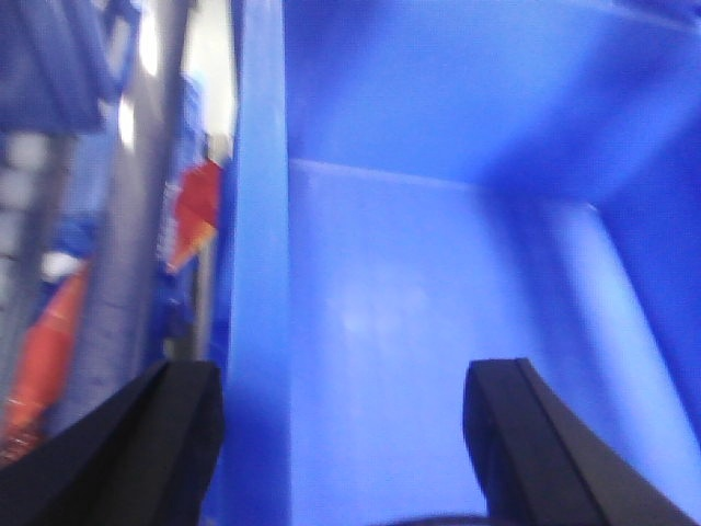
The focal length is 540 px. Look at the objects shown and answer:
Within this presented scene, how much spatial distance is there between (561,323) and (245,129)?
0.284 meters

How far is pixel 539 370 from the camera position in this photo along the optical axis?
0.371 metres

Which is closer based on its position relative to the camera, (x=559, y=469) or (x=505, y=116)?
(x=559, y=469)

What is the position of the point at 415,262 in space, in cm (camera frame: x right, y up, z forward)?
(5.3, -1.7, 37.3)

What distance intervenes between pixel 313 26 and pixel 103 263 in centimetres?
19.9

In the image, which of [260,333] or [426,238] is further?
[426,238]

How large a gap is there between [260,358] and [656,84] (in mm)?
332

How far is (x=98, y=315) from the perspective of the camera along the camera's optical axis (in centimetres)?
31.8

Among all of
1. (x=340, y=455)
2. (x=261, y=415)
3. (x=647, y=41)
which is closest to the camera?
(x=261, y=415)

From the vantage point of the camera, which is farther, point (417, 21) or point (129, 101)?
point (129, 101)

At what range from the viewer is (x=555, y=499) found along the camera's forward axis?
7.4 cm

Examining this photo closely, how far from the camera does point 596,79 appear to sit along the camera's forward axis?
0.333 metres

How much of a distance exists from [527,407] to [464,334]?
0.267m

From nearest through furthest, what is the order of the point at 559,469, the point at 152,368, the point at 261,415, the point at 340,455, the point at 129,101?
the point at 559,469 < the point at 152,368 < the point at 261,415 < the point at 340,455 < the point at 129,101

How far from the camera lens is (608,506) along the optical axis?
7.0 cm

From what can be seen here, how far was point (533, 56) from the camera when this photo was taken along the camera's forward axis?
1.049 feet

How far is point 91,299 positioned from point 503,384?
0.287m

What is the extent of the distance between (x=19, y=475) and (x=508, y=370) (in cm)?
8.2

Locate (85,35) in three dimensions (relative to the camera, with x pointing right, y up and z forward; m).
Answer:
(-0.167, 0.133, 0.356)

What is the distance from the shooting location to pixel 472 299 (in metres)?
0.380

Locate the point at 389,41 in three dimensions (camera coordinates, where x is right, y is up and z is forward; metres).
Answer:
(0.029, 0.114, 0.314)

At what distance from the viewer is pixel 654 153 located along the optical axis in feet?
1.202

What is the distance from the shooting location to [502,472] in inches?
3.41
